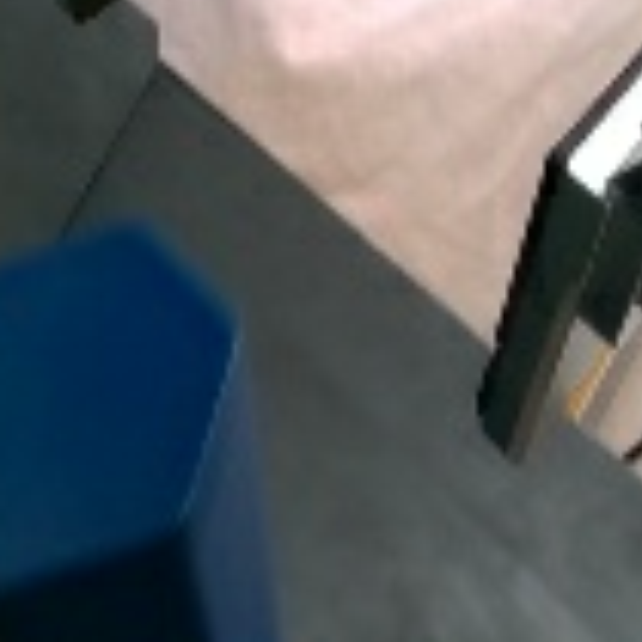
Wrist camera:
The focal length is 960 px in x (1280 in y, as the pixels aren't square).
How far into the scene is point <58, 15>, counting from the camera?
Approximately 22.0 inches.
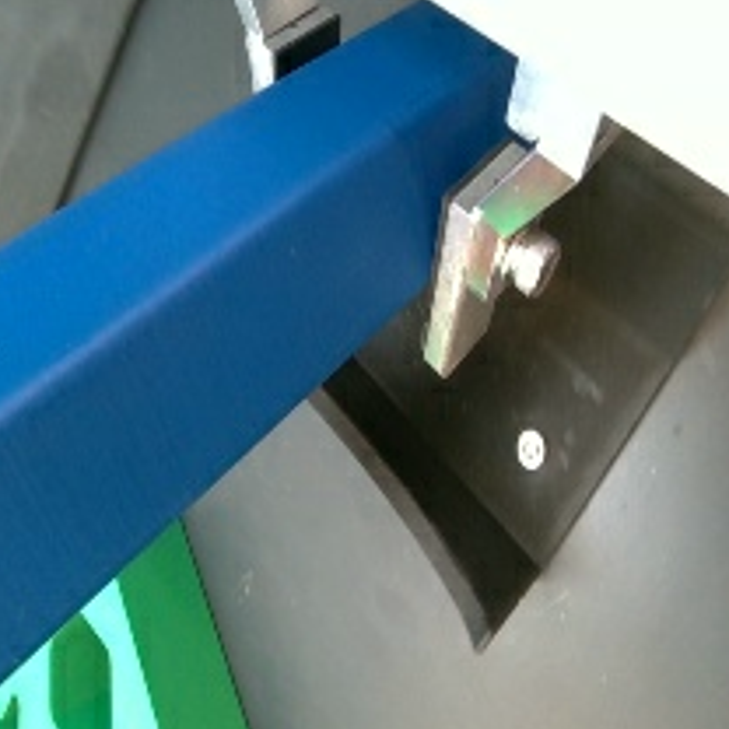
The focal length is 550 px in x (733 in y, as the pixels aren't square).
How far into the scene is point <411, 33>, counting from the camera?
Approximately 5.5 inches.
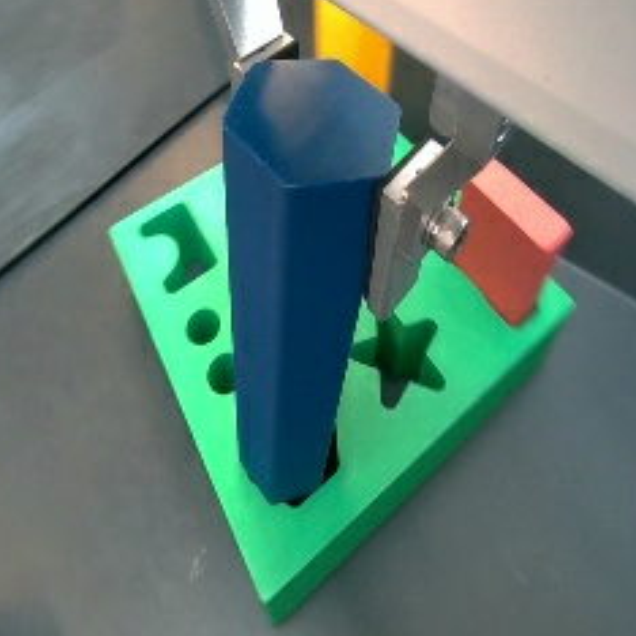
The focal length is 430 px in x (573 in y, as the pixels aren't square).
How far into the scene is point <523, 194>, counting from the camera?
Approximately 9.5 inches.
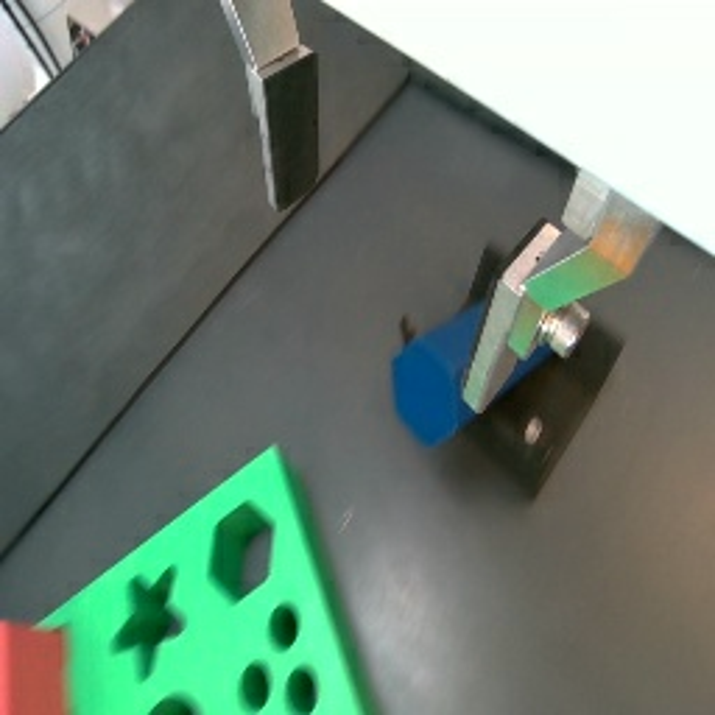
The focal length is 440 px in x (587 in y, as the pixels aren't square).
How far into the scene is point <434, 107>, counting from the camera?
Approximately 19.6 inches.
